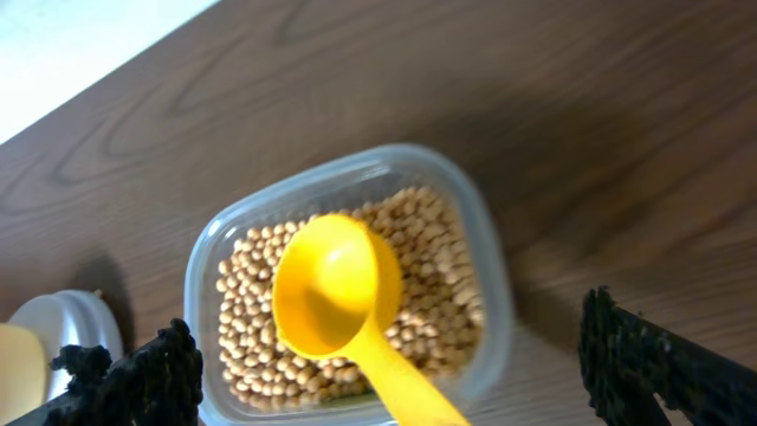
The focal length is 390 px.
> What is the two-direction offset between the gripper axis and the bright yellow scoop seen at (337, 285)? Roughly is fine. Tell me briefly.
It's 2 cm left and 5 cm down.
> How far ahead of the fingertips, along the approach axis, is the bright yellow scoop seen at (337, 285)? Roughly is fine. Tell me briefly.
Approx. 9 cm.
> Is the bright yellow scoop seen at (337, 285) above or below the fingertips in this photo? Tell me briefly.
The bright yellow scoop seen at (337, 285) appears above the fingertips in the photo.
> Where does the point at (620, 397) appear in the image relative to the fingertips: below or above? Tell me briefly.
In the image, the point at (620, 397) is below the fingertips.
